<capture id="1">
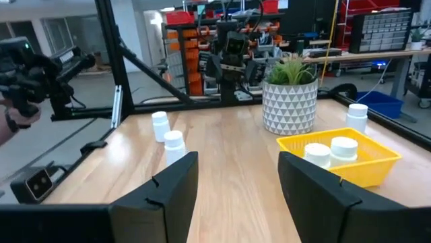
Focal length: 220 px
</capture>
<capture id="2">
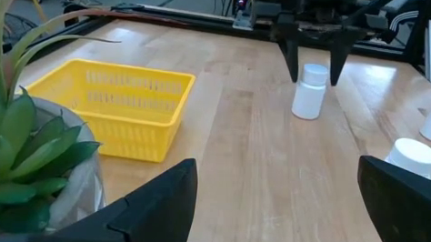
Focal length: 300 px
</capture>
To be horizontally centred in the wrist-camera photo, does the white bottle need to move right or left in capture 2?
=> left
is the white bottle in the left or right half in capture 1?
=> right
